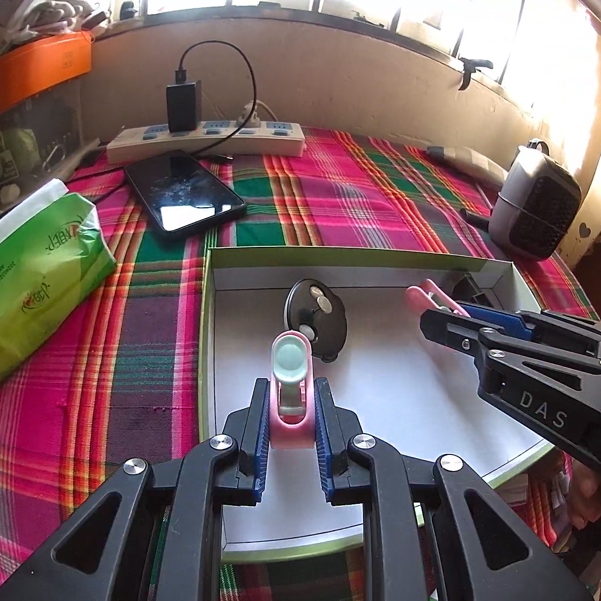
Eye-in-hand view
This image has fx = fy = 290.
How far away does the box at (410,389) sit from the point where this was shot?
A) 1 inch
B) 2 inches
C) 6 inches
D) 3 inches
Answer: C
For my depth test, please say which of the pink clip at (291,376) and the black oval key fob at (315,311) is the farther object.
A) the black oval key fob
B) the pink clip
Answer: A
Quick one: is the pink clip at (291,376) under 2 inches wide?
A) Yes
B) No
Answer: A
